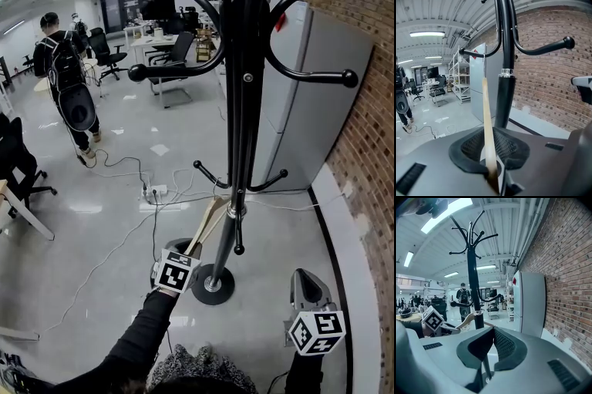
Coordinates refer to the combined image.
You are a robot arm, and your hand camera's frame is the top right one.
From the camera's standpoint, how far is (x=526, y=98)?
1113 mm

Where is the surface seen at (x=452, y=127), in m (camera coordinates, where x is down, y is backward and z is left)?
(0.624, -1.032, 0.842)

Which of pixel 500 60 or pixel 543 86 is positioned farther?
pixel 500 60

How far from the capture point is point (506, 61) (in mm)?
144

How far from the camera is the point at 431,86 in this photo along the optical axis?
2077 millimetres

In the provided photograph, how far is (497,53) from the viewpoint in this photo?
1.03m

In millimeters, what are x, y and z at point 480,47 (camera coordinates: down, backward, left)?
(-849, -849, 216)

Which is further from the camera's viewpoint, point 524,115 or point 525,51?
point 524,115

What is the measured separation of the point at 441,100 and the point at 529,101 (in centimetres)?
312.9

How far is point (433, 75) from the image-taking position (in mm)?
2588

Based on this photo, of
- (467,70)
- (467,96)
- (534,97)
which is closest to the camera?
(534,97)

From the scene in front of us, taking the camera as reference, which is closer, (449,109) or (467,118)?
(467,118)

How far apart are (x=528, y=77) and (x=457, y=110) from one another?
1947 mm

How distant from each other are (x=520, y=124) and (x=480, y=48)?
1687 millimetres

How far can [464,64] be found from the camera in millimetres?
1952

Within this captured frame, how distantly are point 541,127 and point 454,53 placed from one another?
18.056ft

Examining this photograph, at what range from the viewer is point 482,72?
932mm

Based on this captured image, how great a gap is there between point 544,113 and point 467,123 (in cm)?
153.6

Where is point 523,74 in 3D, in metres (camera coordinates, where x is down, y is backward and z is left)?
(-0.440, -1.070, -0.547)

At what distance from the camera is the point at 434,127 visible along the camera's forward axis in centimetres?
89.5

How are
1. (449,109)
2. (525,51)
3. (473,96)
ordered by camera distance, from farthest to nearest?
(449,109) → (473,96) → (525,51)

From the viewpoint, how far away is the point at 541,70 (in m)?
0.84

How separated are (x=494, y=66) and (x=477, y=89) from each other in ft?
1.76
